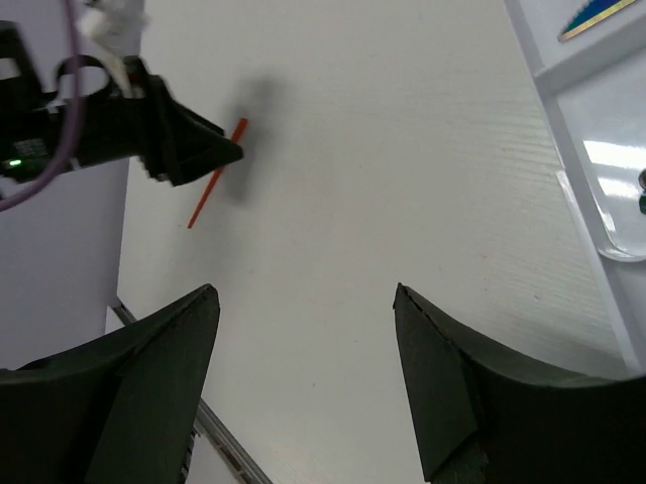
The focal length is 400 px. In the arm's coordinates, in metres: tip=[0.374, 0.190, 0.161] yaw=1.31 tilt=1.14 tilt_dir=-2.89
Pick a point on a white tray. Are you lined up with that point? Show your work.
White tray: pixel (588, 78)
Going straight down, the gripper lands at: (486, 280)
Gap right in the picture ≈ 0.060 m
Gap up in the picture ≈ 0.110 m
Picture right, in the arm's axes = (cos(yaw), sin(yaw)) = (cos(1.31), sin(1.31)) = (0.258, 0.966)
Picture up, in the arm's axes = (-sin(yaw), cos(yaw)) = (-0.966, 0.258)
Move = gap right × picture right + gap up × picture up = 0.060 × (0.258, 0.966) + 0.110 × (-0.966, 0.258) = (-0.091, 0.086) m
Target = tip + move = (0.374, 0.190) + (-0.091, 0.086) = (0.283, 0.276) m
Length of the move = √((-0.091)² + 0.086²) = 0.125 m
Lined up (within 0.02 m)? 0.125 ≥ 0.02, so no
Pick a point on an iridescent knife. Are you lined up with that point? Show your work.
Iridescent knife: pixel (586, 22)
Going straight down, the gripper lands at: (486, 280)
Gap right in the picture ≈ 0.060 m
Gap up in the picture ≈ 0.140 m
Picture right, in the arm's axes = (cos(yaw), sin(yaw)) = (cos(1.31), sin(1.31)) = (0.258, 0.966)
Picture up, in the arm's axes = (-sin(yaw), cos(yaw)) = (-0.966, 0.258)
Move = gap right × picture right + gap up × picture up = 0.060 × (0.258, 0.966) + 0.140 × (-0.966, 0.258) = (-0.120, 0.094) m
Target = tip + move = (0.374, 0.190) + (-0.120, 0.094) = (0.254, 0.284) m
Length of the move = √((-0.120)² + 0.094²) = 0.152 m
Lined up (within 0.02 m)? 0.152 ≥ 0.02, so no
